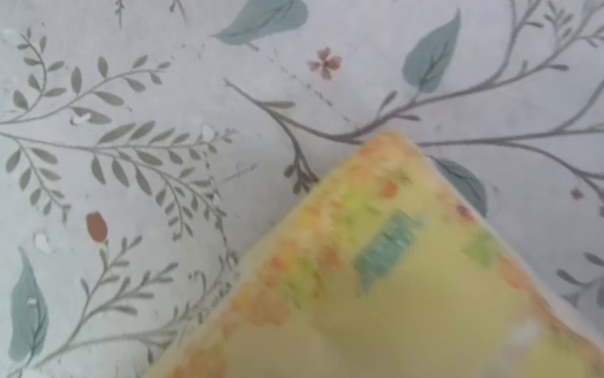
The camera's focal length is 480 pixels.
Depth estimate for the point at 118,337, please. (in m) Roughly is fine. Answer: 0.14 m
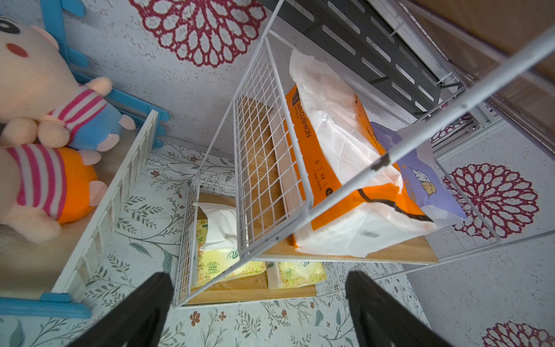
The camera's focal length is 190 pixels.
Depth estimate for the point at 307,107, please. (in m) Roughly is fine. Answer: 0.14 m
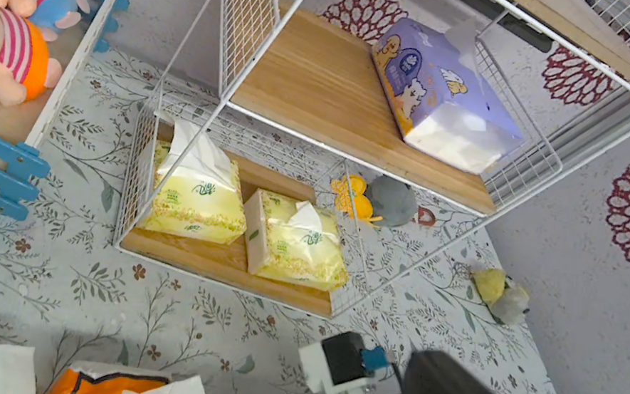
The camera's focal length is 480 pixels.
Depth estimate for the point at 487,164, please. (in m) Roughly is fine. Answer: 0.52 m
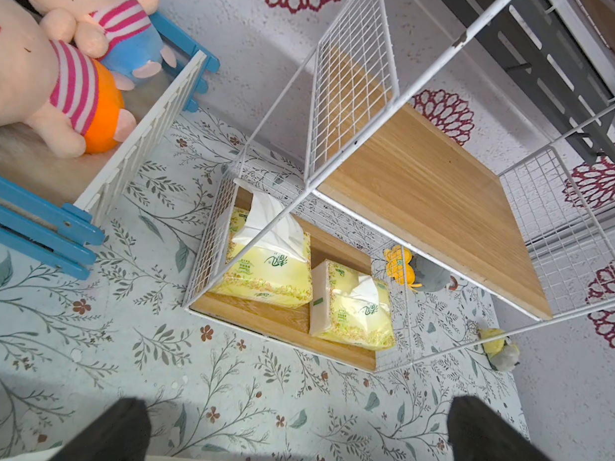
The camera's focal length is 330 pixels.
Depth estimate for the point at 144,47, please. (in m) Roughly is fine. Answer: 0.36 m
